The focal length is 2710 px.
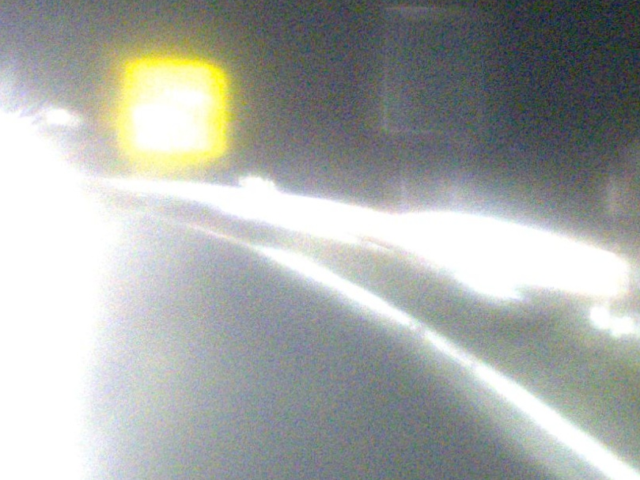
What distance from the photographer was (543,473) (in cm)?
1357

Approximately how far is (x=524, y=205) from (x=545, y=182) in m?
1.01

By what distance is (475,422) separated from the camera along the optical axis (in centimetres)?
1602

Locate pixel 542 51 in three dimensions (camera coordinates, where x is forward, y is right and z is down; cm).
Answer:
(4266, 349, -296)

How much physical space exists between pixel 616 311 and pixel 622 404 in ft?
23.0

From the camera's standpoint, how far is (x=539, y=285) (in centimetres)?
2820

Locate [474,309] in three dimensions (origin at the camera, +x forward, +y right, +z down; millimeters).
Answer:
(24807, 1407, 632)

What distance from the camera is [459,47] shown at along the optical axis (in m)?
35.2

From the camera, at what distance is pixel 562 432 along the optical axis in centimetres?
1520

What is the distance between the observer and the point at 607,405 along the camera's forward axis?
15493 mm

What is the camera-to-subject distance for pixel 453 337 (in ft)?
73.8

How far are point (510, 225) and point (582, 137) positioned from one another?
65.3 inches

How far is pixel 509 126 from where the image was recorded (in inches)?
1386

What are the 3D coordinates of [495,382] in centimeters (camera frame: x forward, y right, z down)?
(1833, 119, 96)

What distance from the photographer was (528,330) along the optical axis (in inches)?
897
